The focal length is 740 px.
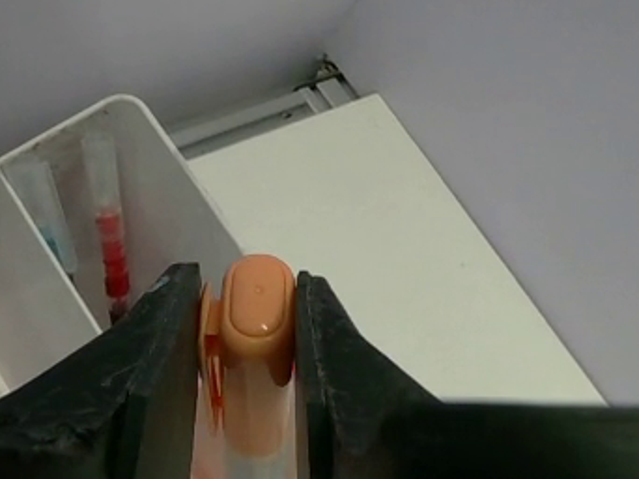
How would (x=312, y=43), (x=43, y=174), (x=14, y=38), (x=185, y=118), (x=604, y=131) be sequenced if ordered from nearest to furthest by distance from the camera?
(x=43, y=174) < (x=14, y=38) < (x=604, y=131) < (x=185, y=118) < (x=312, y=43)

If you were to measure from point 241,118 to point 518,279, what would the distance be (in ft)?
0.706

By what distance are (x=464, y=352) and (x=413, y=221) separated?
91mm

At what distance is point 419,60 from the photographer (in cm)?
49.6

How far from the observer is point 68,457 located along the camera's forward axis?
0.057 m

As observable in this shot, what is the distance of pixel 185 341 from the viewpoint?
0.399 ft

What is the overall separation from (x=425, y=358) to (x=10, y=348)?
23.8 cm

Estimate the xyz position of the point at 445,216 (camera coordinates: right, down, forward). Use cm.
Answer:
(8.5, -1.6, 50.4)

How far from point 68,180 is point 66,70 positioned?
0.127m

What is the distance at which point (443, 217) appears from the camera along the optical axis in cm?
50.2

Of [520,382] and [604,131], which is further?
[520,382]

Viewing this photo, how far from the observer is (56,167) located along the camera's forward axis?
24.8 cm

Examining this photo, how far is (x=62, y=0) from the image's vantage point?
309 millimetres

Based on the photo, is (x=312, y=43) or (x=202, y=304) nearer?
(x=202, y=304)

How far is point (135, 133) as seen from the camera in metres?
0.249

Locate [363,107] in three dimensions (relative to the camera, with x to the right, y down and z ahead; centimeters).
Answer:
(3.0, -9.3, 51.7)

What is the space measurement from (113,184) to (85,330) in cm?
5.6

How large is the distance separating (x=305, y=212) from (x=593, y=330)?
201 mm

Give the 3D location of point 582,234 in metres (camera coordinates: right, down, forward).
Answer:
(0.161, -0.003, 0.462)

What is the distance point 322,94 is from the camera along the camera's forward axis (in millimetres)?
524

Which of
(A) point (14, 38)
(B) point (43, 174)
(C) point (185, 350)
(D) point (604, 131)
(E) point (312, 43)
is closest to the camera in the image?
(C) point (185, 350)

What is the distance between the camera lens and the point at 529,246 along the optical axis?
19.34 inches

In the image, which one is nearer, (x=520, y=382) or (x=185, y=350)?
(x=185, y=350)
